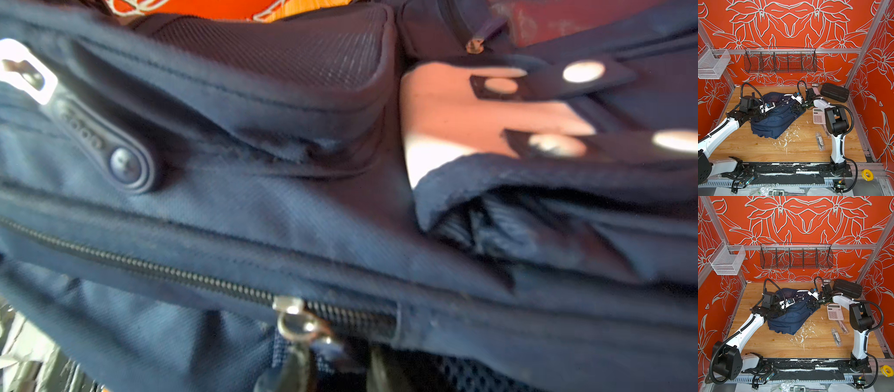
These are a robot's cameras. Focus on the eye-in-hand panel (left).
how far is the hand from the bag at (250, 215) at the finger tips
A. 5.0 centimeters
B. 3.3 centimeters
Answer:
A. 5.0 centimeters
